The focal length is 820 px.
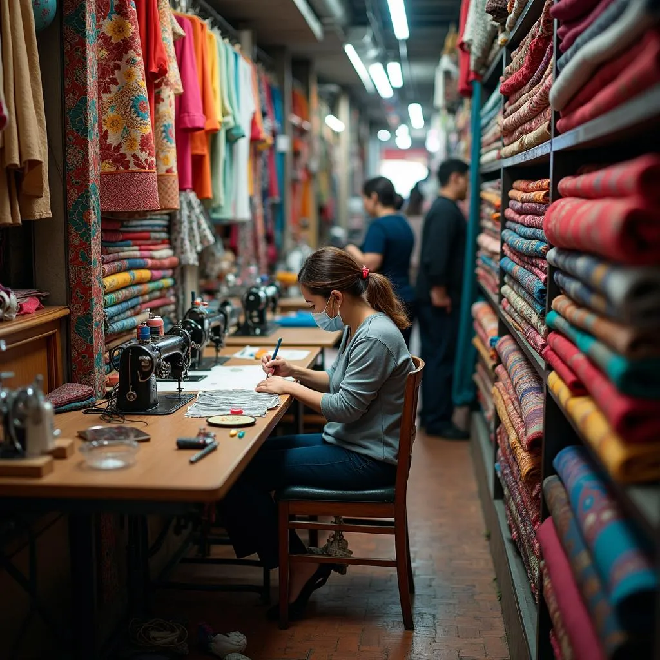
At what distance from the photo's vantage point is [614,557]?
1479 mm

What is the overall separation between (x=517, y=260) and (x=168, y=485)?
6.40ft

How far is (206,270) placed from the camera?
16.7ft

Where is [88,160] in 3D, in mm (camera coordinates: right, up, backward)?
(-849, 597, -2898)

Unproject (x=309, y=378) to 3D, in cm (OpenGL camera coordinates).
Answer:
(-8, -20, -336)

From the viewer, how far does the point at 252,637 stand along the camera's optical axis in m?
3.08

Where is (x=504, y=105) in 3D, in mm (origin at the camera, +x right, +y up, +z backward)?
(817, 1048, -3846)

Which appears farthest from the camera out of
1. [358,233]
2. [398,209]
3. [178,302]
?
[358,233]

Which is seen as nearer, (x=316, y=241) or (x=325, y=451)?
(x=325, y=451)

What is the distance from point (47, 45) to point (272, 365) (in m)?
1.41

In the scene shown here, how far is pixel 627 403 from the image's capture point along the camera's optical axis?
150 cm

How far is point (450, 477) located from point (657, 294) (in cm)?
385

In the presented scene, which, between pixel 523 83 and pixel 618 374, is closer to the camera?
pixel 618 374

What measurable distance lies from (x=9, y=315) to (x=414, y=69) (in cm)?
1164

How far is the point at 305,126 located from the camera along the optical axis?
8.45 meters

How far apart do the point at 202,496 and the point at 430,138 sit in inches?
648

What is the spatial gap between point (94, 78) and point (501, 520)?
8.06 feet

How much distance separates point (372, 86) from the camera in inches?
464

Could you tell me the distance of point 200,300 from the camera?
3.65m

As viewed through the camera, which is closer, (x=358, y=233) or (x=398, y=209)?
(x=398, y=209)

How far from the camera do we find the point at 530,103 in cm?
299

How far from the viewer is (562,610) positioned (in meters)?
1.80

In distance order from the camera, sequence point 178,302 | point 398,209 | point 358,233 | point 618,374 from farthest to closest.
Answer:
point 358,233 → point 398,209 → point 178,302 → point 618,374
